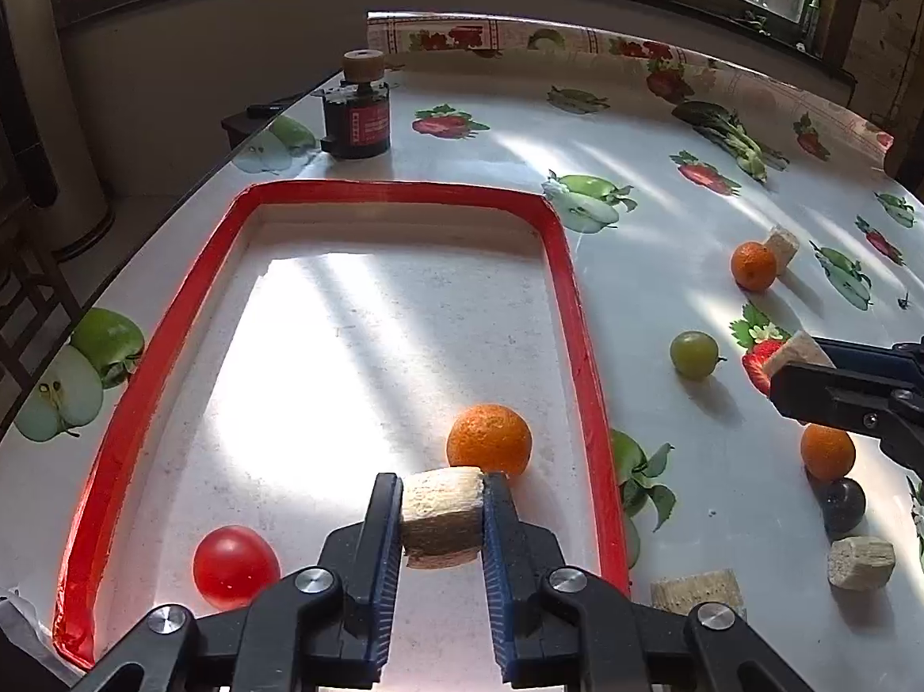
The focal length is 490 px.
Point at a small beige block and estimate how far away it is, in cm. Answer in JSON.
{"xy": [443, 500], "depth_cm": 11.2}
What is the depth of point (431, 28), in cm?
49.3
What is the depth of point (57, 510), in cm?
17.0
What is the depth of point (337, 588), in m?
0.080
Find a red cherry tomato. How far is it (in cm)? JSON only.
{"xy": [235, 561], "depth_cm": 14.8}
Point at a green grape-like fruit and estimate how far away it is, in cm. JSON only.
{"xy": [693, 351], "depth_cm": 23.5}
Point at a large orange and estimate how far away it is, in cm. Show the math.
Pixel: (491, 436)
Endpoints: (450, 431), (532, 444)
Span in the image = √((532 − 450)² + (444 − 431)²) = 83 px
Real span ≈ 3.3 cm
Distance = focal length × real span / span in the image = 490 × 3.3 / 83 = 19.5 cm
